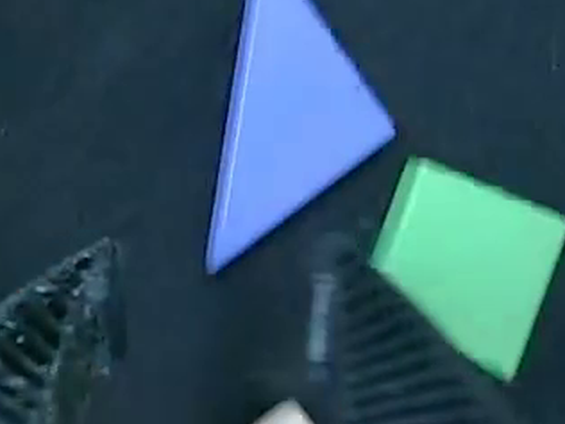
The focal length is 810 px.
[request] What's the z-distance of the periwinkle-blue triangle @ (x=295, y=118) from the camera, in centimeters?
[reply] Approximately 17.8 cm
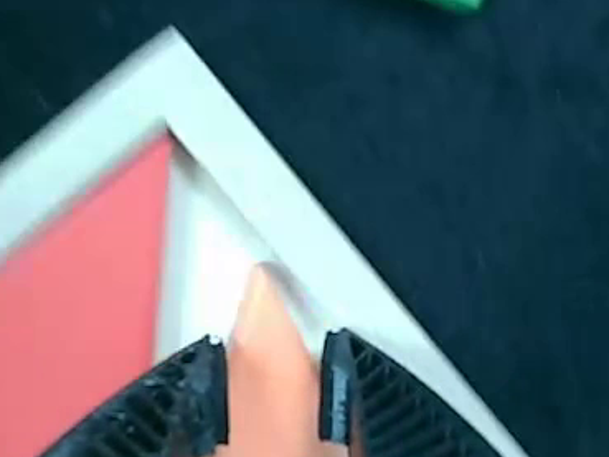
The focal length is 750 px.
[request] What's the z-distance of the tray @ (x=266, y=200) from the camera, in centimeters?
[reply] Approximately 12.6 cm
